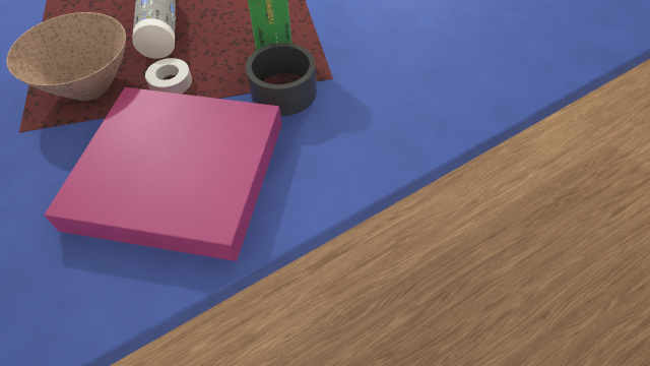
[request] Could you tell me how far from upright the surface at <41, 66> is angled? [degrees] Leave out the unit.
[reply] 35
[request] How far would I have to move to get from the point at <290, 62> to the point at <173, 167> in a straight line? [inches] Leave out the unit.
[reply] 9.1
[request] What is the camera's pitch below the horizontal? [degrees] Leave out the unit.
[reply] 54
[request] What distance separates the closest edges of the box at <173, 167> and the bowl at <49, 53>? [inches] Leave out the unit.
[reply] 0.9
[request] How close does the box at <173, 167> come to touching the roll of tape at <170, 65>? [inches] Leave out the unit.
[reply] 0.9
